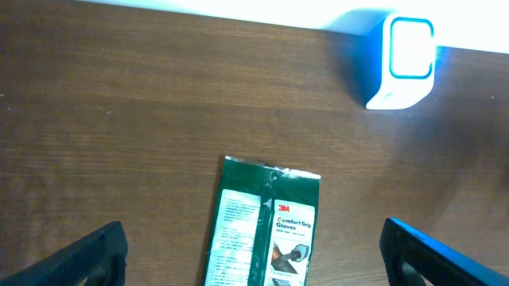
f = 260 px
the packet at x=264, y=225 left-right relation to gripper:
Right.
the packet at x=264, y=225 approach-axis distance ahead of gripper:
18.6 cm.
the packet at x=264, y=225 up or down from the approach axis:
Down.
